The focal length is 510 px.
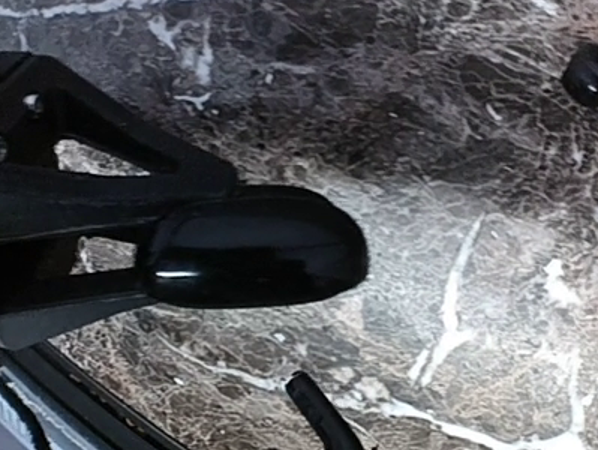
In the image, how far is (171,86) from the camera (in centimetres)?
21.2

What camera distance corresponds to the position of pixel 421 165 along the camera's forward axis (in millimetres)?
174

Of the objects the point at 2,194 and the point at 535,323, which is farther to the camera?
the point at 535,323

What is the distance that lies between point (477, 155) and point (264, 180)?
0.08m

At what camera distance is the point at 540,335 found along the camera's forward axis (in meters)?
0.17

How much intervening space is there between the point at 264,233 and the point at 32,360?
28.9cm

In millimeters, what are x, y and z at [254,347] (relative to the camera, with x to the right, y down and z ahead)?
(-20, 54, 224)

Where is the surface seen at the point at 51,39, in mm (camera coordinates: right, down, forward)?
(-133, -98, 242)

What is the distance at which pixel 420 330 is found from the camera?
0.616 ft

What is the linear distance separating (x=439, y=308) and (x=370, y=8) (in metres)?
0.11

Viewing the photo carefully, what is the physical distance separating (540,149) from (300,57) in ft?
0.30

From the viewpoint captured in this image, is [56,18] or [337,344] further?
[56,18]

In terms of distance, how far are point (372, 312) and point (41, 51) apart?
0.22 metres

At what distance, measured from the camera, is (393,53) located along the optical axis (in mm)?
169

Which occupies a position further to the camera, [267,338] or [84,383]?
[84,383]

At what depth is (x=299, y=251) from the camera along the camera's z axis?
0.343ft

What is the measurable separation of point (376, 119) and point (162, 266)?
10.3cm

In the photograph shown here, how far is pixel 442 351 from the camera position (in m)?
0.19

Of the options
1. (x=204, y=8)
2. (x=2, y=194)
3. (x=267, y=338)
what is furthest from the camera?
(x=267, y=338)

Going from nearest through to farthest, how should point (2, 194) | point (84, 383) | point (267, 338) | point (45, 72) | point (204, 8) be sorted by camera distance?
point (2, 194)
point (45, 72)
point (204, 8)
point (267, 338)
point (84, 383)

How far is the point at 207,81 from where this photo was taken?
20.4 centimetres

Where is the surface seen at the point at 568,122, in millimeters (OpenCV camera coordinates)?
(87, -33, 149)

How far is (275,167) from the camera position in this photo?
7.84 inches
